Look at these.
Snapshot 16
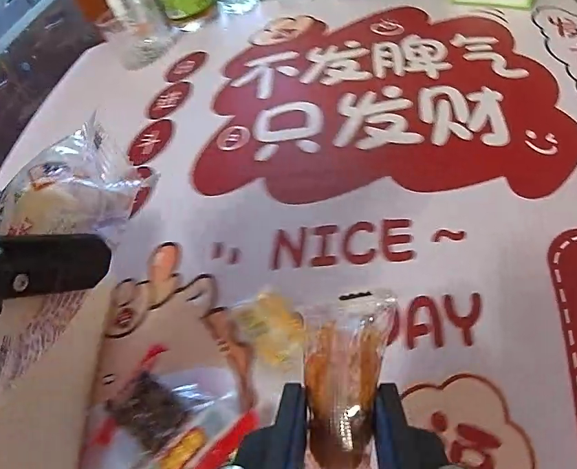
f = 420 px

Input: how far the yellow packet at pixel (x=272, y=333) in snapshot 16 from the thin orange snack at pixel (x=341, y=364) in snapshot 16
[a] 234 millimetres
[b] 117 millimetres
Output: [b]
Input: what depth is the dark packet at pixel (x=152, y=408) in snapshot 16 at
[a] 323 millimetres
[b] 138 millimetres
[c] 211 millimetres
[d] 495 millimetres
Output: [c]
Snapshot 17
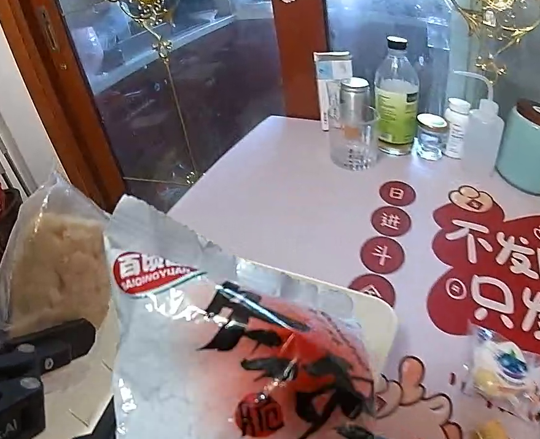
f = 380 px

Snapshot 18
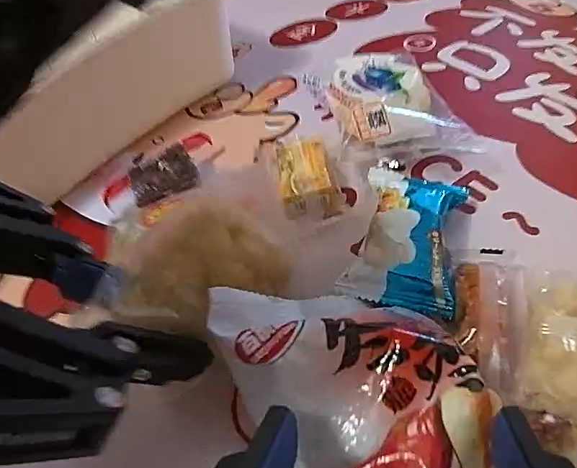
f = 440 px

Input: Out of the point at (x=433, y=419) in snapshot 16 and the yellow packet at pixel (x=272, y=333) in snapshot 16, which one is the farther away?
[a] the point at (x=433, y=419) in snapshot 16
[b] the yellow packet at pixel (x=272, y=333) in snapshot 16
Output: [b]
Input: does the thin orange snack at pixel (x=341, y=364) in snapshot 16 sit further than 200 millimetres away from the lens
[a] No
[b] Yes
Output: [a]
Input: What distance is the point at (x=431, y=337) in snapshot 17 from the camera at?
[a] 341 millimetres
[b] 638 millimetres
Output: [a]
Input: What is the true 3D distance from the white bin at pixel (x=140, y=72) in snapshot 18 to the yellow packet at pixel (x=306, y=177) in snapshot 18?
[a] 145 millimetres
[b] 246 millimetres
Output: [a]
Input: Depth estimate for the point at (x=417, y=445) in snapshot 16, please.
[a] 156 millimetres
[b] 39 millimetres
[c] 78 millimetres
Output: [c]
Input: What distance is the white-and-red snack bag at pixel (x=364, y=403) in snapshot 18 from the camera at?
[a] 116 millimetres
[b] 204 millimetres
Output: [a]
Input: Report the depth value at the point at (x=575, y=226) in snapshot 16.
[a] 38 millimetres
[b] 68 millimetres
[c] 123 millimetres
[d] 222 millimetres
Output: [d]
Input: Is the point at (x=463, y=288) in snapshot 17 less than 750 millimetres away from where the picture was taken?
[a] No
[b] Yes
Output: [b]
